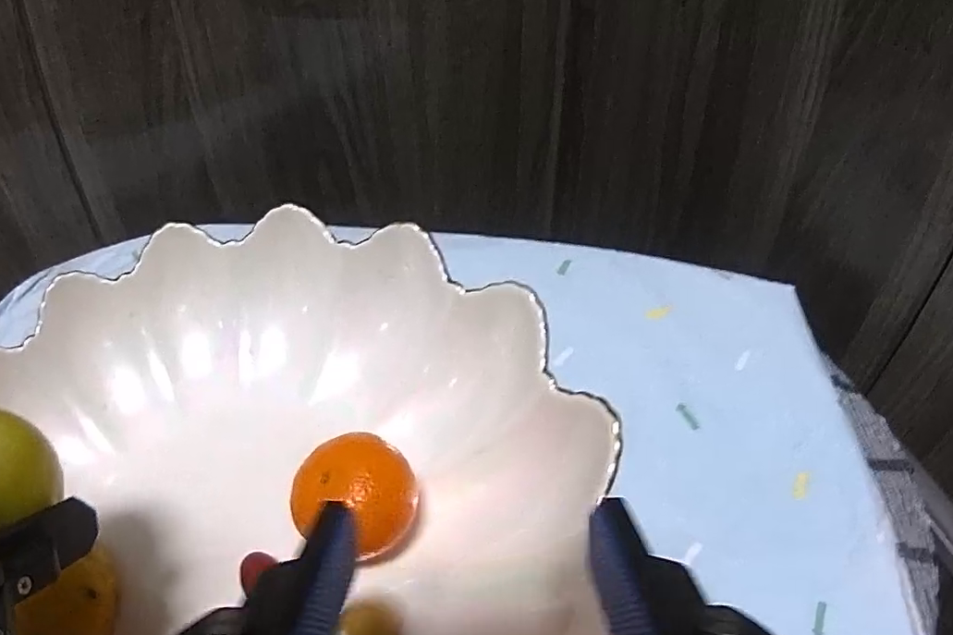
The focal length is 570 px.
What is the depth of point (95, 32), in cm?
28.3
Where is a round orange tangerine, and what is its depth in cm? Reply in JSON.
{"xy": [358, 470], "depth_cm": 18.7}
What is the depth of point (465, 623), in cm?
18.1
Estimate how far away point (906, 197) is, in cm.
23.7
